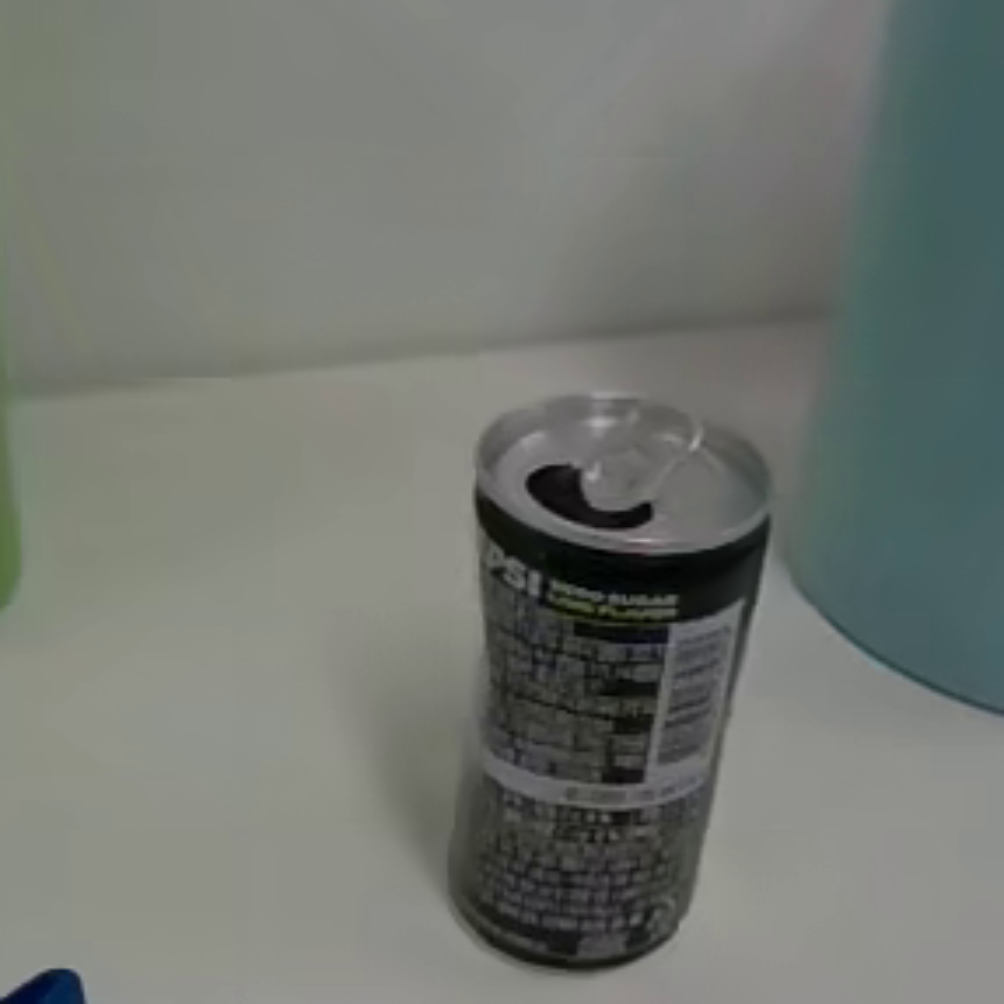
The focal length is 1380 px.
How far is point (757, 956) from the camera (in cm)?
28.4
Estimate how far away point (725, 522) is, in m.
0.229
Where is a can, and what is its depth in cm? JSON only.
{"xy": [620, 578], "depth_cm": 22.1}
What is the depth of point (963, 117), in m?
0.309
